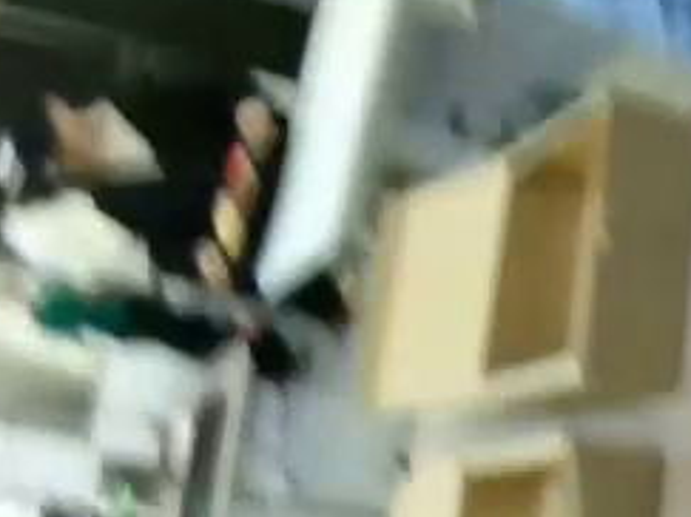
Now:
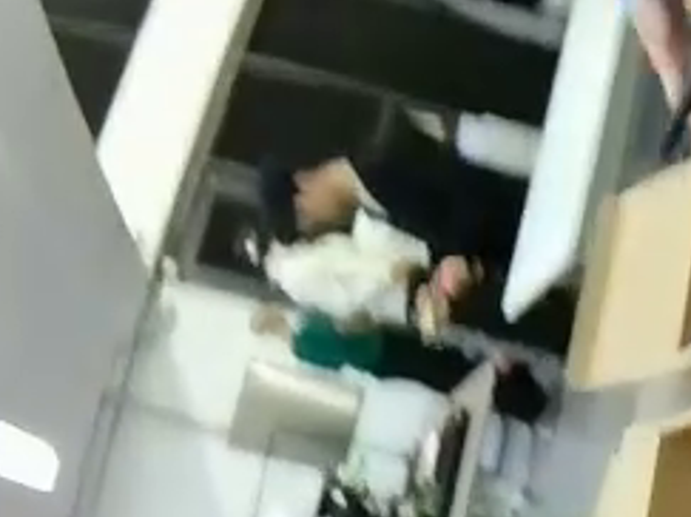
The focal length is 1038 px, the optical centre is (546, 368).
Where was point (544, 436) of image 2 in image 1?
[295, 400]
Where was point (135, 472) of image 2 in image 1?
out of view
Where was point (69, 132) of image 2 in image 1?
out of view
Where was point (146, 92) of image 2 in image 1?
out of view
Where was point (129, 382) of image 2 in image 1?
out of view
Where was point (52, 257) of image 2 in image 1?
out of view
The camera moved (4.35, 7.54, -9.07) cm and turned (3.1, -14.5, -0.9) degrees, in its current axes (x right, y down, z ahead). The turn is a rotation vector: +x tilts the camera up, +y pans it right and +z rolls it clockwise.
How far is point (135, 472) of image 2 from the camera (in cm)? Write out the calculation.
Match in image 1: out of view, so can't triangulate
Estimated depth ≈ 560.1 cm
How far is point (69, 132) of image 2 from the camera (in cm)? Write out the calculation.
Match in image 1: out of view, so can't triangulate
Estimated depth ≈ 404.1 cm
